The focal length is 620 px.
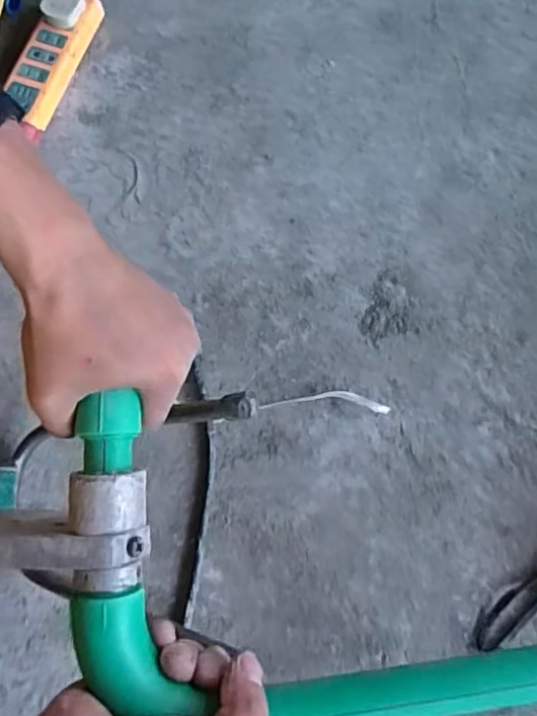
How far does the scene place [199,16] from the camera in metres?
0.62

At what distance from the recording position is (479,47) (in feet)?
1.98

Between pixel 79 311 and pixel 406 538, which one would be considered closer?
pixel 79 311

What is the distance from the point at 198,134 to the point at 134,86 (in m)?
0.09

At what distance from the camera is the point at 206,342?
0.56 meters

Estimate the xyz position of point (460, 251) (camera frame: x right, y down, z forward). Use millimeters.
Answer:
(180, -104, 578)

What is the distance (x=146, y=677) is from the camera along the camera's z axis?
12.86 inches

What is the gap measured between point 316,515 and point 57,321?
319 millimetres

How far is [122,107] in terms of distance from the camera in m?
0.61

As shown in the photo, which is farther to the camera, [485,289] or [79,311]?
[485,289]

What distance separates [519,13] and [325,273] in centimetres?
34.9

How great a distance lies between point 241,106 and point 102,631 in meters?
0.48

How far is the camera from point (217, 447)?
0.56 metres

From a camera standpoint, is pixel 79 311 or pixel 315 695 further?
pixel 315 695

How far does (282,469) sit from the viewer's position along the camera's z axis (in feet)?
1.83

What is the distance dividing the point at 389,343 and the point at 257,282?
0.13 m

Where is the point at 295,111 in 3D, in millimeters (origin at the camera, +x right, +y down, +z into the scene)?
(27, -254, 603)

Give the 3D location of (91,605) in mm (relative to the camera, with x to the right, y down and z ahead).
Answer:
(-87, 117, 324)

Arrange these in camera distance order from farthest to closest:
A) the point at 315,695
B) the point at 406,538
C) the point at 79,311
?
the point at 406,538
the point at 315,695
the point at 79,311

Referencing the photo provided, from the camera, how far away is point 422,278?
1.884ft

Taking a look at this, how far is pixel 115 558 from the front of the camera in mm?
324

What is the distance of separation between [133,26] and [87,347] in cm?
47.1

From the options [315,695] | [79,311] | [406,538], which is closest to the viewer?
[79,311]
